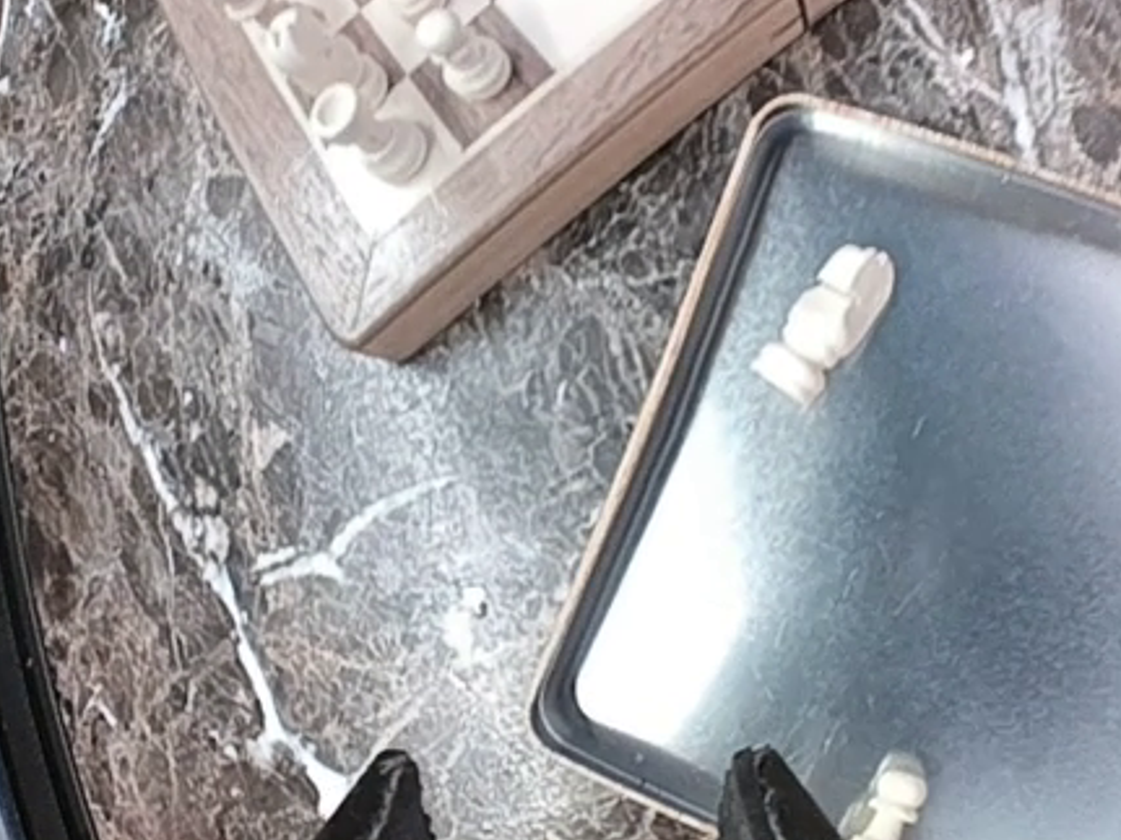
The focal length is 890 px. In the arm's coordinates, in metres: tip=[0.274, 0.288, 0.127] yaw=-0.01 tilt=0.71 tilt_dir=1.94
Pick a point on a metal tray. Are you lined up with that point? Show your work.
Metal tray: pixel (1065, 495)
Going straight down, the gripper lands at: (721, 656)
Offset right in the picture ≈ 0.082 m
Offset up in the picture ≈ 0.034 m
Picture right, in the arm's axes = (cos(yaw), sin(yaw)) = (cos(-0.01), sin(-0.01)) = (1.000, -0.010)
Picture up, in the arm's axes = (-sin(yaw), cos(yaw)) = (0.010, 1.000)
Move = offset right · picture right + offset up · picture up = 0.082 · (1.000, -0.010) + 0.034 · (0.010, 1.000) = (0.082, 0.033) m
New position = tip + move = (0.274, 0.288) + (0.082, 0.033) = (0.356, 0.321) m
Distance to move = √(0.082² + 0.033²) = 0.088 m
Lined up (within 0.02 m)? 0.088 ≥ 0.02, so no
